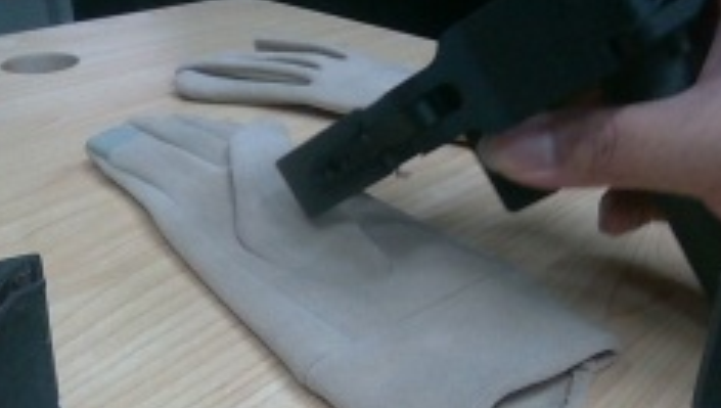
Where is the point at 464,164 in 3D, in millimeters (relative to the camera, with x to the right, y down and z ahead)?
(49, -19, 328)

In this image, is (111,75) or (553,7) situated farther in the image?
(111,75)

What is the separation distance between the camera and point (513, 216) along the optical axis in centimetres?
28.6

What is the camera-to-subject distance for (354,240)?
0.239 metres

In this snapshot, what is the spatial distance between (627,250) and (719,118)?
4.21 inches

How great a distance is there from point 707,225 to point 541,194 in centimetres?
4.5

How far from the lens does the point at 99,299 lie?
21.5cm

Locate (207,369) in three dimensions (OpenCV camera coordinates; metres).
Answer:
(-0.045, 0.048, 0.189)

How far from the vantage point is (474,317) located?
0.727 feet

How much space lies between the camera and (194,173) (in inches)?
10.53

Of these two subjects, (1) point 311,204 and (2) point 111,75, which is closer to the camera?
(1) point 311,204

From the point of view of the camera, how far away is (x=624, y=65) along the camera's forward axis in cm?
18.1

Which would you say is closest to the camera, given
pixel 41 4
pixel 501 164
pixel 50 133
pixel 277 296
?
pixel 501 164

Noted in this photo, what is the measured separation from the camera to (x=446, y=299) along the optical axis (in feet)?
0.751

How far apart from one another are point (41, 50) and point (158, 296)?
323 mm

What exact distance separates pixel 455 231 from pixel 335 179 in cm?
7.1

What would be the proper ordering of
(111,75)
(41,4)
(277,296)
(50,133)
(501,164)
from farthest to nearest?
(41,4) > (111,75) > (50,133) > (277,296) > (501,164)

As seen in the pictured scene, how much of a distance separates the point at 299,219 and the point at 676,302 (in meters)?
0.135

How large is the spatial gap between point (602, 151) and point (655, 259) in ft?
0.337

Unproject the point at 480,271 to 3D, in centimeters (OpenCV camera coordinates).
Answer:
(4.3, 2.5, 24.4)

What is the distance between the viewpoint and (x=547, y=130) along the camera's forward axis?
184mm

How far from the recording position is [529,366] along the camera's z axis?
198mm

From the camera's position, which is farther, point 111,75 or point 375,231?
point 111,75
